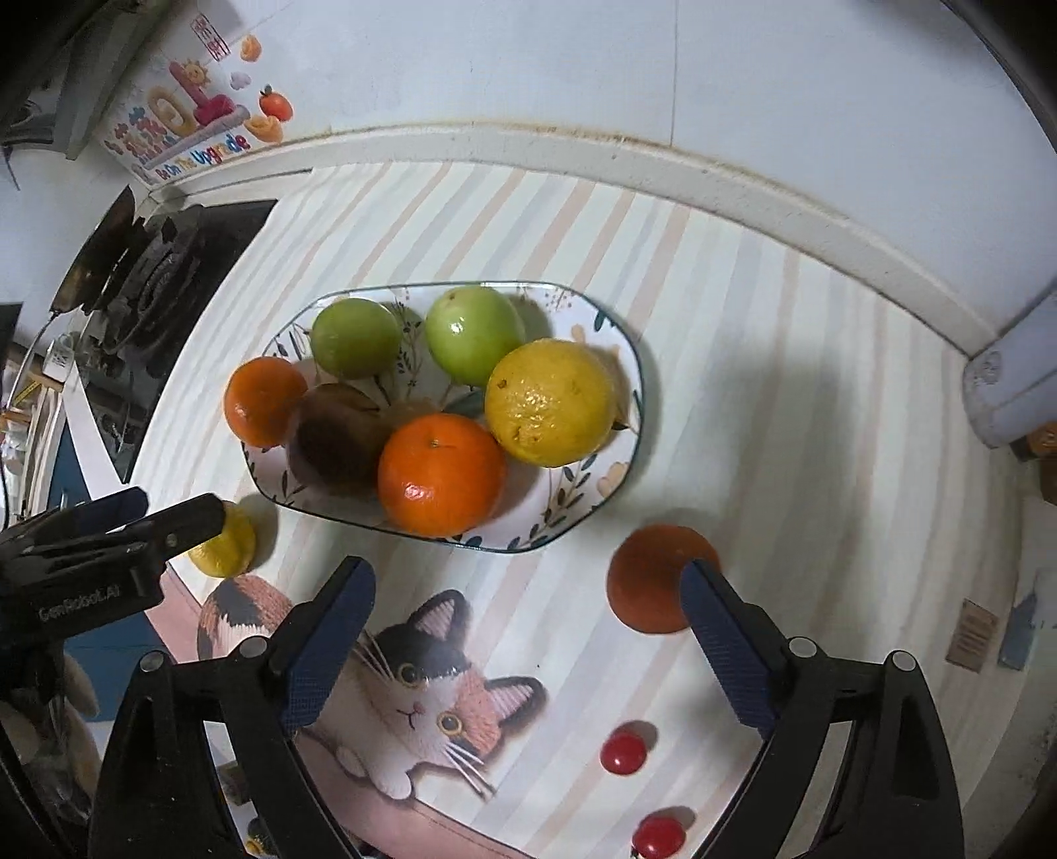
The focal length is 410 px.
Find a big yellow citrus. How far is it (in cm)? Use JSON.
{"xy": [551, 400], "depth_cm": 17.3}
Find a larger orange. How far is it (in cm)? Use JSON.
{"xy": [440, 473], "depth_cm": 18.0}
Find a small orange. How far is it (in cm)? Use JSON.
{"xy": [263, 400], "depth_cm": 21.9}
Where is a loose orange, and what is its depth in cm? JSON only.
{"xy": [651, 575], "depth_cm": 16.5}
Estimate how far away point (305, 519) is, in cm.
25.2
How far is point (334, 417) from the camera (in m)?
0.190
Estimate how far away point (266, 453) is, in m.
0.249
